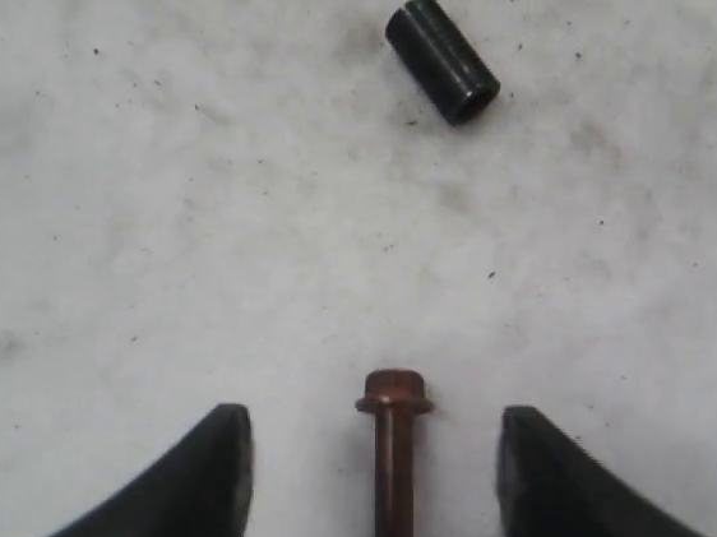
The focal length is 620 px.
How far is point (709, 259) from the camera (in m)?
0.180
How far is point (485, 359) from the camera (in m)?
0.175
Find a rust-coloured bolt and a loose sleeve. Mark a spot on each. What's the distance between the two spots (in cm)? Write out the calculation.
Rust-coloured bolt: at (393, 509), depth ≈ 15.7 cm
Loose sleeve: at (442, 61), depth ≈ 17.6 cm
Difference in the image plane ≈ 12.0 cm
Depth difference = 17.6 - 15.7 = 1.9 cm
Distance = sqrt(difference in the image plane^2 + depth difference^2) = sqrt(12.0^2 + 1.9^2) = 12.1 cm
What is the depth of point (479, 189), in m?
0.185
